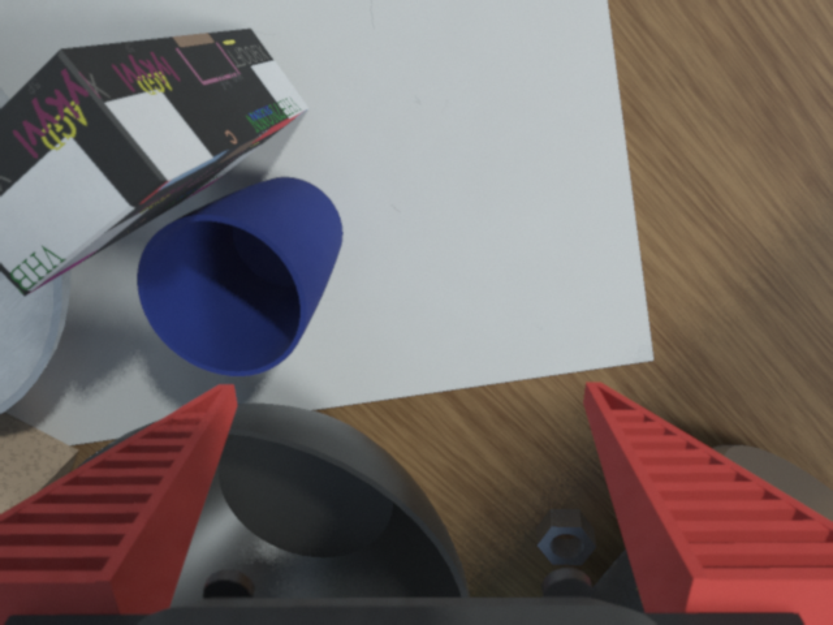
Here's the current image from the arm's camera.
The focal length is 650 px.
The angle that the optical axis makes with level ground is 63°.
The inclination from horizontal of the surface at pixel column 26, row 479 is 90°.
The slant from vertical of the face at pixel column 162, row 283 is 3°.
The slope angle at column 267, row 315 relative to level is 85°.
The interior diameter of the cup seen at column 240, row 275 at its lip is 4 cm.
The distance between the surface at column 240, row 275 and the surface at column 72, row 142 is 10 cm.
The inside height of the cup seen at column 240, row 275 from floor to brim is 5 cm.
